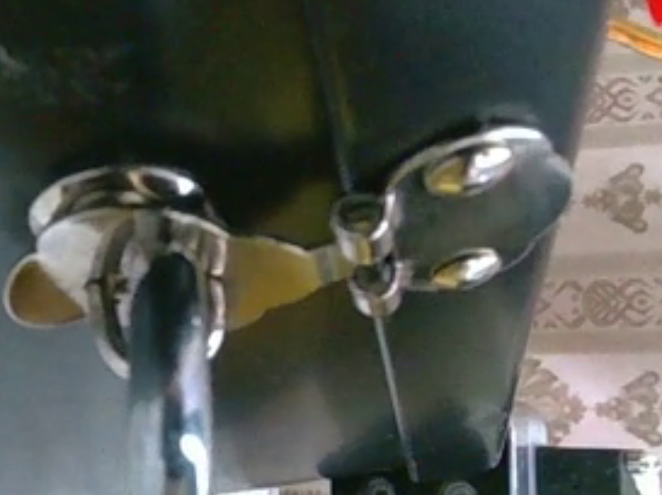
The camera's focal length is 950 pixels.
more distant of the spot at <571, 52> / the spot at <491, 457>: The spot at <491, 457>
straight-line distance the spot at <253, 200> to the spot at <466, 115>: 18 millimeters
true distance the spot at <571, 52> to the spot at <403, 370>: 68 millimeters
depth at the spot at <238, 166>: 72 millimeters
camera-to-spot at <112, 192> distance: 69 millimeters
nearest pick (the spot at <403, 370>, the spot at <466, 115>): The spot at <466, 115>
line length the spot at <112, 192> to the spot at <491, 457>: 131 millimeters
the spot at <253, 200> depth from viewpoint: 76 millimeters
